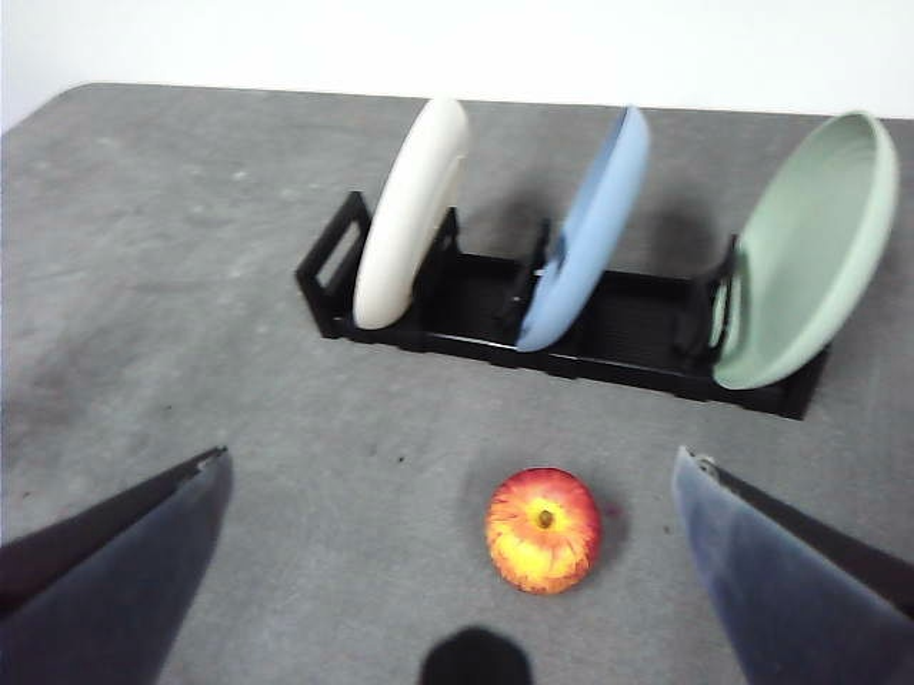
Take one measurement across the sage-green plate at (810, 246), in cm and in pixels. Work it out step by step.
Real size ≈ 18.5 cm
Edges: (735, 389), (877, 122)
Apparent size = √((877 - 735)² + (389 - 122)²) = 302 px
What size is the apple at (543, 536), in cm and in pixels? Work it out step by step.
Real size ≈ 7.1 cm
Edges: (543, 468), (543, 592)
Apparent size = 592 - 468 = 124 px
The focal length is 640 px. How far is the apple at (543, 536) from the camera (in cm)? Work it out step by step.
Depth = focal length · real size / apparent size = 640 · 7.1 / 124 = 36.6 cm
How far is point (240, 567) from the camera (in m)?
0.450
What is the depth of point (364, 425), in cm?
51.7
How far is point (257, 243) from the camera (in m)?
0.689
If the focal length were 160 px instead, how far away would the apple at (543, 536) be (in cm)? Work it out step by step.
Depth = focal length · real size / apparent size = 160 · 7.1 / 124 = 9.2 cm
